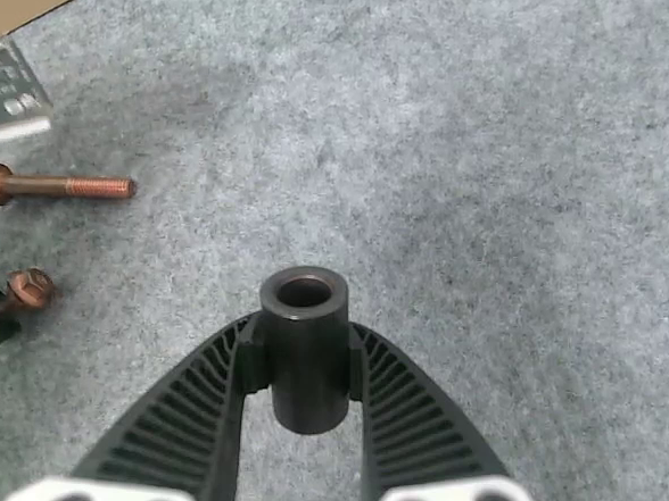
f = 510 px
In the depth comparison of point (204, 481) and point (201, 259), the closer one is point (204, 481).
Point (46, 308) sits 243 mm from the camera.
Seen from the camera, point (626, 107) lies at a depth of 231 mm.
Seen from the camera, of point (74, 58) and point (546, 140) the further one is point (74, 58).
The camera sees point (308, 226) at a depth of 237 mm.
